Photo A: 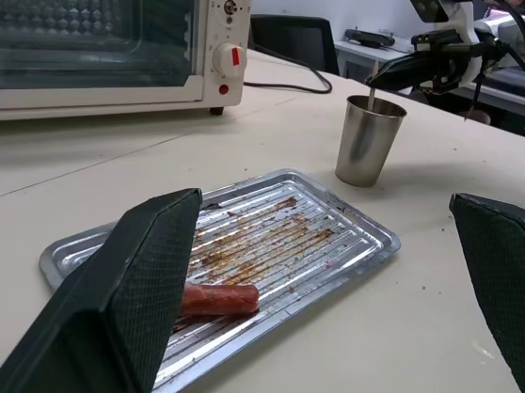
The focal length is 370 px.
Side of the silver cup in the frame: right.
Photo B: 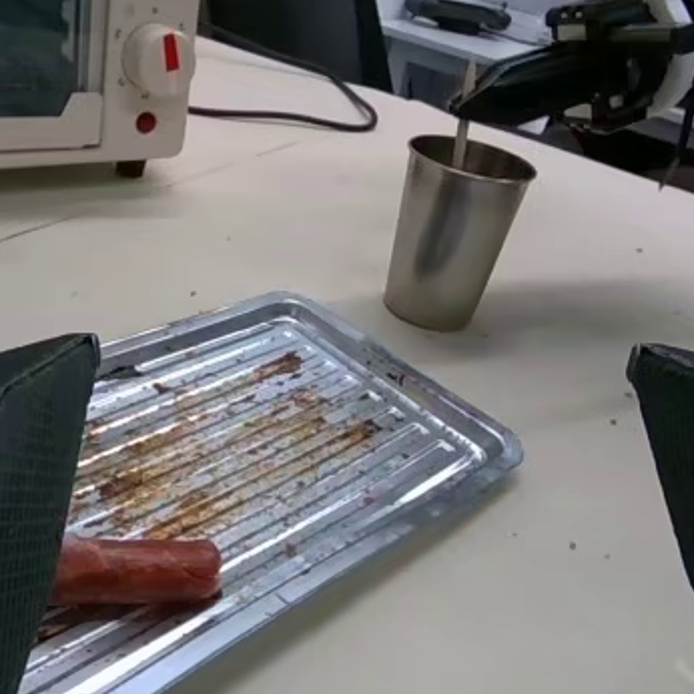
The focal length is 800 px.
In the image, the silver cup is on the right.
